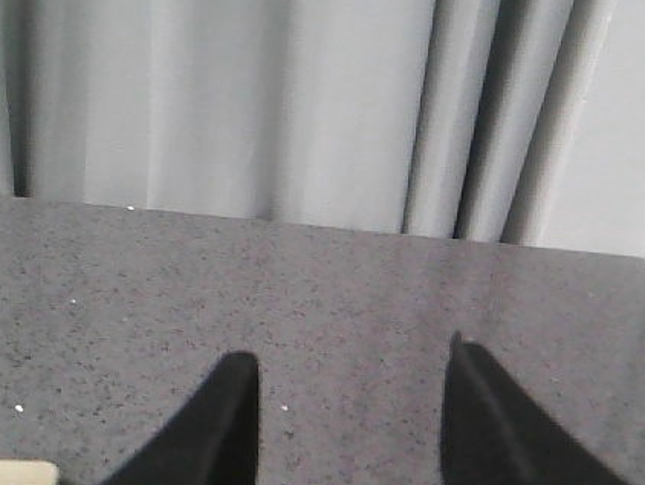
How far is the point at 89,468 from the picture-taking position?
424 mm

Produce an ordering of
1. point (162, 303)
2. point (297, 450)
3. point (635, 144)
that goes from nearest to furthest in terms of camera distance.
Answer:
1. point (297, 450)
2. point (162, 303)
3. point (635, 144)

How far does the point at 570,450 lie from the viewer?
8.3 cm

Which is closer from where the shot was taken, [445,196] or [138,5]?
[138,5]

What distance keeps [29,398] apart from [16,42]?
31.6 cm

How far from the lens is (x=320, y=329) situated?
21.97 inches

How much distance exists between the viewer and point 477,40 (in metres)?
0.608

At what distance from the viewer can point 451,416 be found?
0.402ft

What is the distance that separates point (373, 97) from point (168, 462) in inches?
22.78

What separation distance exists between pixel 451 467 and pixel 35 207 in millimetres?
607

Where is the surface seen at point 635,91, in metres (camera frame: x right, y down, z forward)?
(0.269, -0.130, 0.629)

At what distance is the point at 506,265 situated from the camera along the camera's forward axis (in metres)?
0.676

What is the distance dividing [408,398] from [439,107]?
26.6 centimetres

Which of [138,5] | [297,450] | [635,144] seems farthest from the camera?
[635,144]

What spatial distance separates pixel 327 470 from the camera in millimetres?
442

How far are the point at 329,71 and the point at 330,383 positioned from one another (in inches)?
10.68

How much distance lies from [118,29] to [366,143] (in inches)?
9.05

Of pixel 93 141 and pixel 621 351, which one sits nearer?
pixel 621 351

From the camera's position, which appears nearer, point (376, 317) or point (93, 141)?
point (376, 317)

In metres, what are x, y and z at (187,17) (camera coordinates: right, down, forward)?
(-0.109, -0.182, 0.604)

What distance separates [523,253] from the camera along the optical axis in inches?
27.54

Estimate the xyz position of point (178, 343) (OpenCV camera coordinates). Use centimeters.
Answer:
(-9.9, 6.9, 52.7)

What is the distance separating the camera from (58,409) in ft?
1.510
